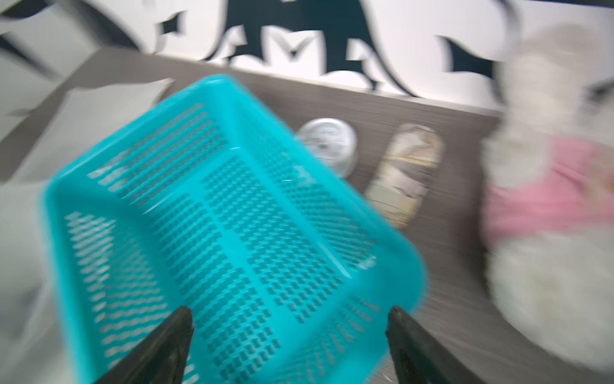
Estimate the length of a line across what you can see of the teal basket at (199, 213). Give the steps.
Physical span: about 34.7 cm
Edges: (49, 229), (394, 229)
Span in the image = 394 - 49 = 345 px
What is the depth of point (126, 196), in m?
0.307
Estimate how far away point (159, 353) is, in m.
0.071
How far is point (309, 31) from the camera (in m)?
0.377
